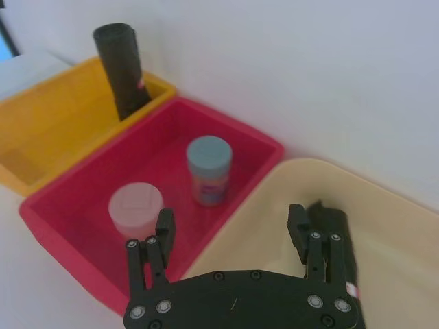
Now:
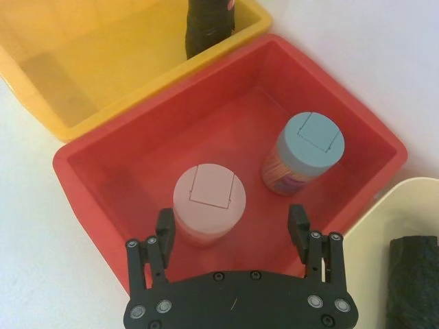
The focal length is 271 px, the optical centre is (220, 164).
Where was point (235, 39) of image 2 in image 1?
[151, 104]
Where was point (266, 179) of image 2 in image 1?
[195, 197]
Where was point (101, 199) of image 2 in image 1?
[65, 242]
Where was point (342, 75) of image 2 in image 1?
[230, 111]
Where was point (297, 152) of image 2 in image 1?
[198, 162]
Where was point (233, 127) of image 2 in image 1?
[166, 168]
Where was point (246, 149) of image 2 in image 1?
[179, 181]
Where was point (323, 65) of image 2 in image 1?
[217, 108]
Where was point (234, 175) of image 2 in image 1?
[153, 186]
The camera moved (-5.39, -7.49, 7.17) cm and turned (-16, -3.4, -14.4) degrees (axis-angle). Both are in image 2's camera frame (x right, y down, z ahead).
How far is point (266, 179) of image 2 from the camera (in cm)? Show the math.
In image 1: (195, 197)
Lens distortion: small
Corrected for the turn = (195, 197) rotated by (16, 3.4, 14.4) degrees = (213, 116)
Disparity in y = 116 - 179 = -63 px
Pixels from centre = 116 - 164 = -48 px
Depth = (focal length * move down - pixels from centre * move ahead) / disparity = (271 * (-7.49) - (-48) * 7.17) / (-63) = (-2029.79 - (-344.16)) / (-63) = -1685.63 / (-63) = 26.8 cm
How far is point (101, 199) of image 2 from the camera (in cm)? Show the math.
In image 1: (65, 242)
Lens distortion: small
Corrected for the turn = (65, 242) rotated by (16, 3.4, 14.4) degrees = (84, 127)
Disparity in y = 127 - 199 = -72 px
Pixels from centre = 127 - 164 = -37 px
Depth = (focal length * move down - pixels from centre * move ahead) / disparity = (271 * (-7.49) - (-37) * 7.17) / (-72) = (-2029.79 - (-265.29)) / (-72) = -1764.5 / (-72) = 24.5 cm
